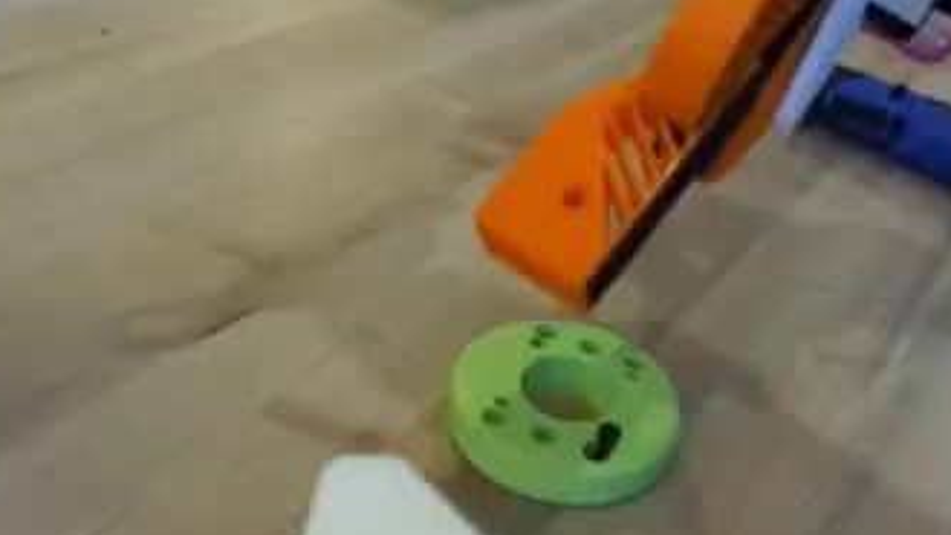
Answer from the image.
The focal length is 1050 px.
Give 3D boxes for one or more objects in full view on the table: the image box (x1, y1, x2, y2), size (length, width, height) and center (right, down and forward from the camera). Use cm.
green round disc: [451, 321, 682, 506], [8.4, 8.3, 2.1], [3.1, 5.8, 39.3] cm

